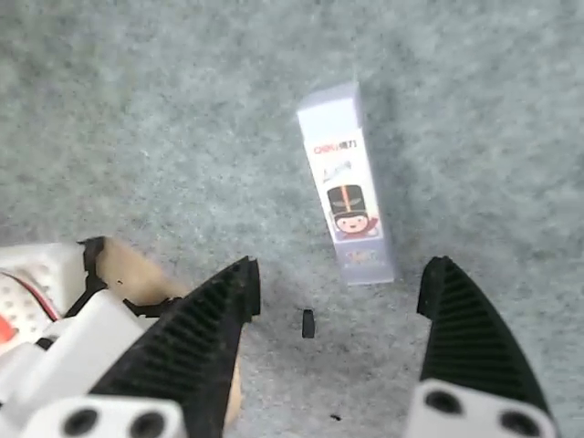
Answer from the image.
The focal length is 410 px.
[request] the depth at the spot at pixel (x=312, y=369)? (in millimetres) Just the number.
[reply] 176
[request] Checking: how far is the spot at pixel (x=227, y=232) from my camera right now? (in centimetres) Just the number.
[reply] 14.7
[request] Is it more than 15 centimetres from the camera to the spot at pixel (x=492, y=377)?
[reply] No.
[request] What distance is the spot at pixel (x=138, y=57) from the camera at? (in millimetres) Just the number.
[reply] 119
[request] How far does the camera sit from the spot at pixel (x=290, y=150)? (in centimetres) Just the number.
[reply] 12.5
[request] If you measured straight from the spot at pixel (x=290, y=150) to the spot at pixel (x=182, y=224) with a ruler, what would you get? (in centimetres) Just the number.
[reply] 5.2
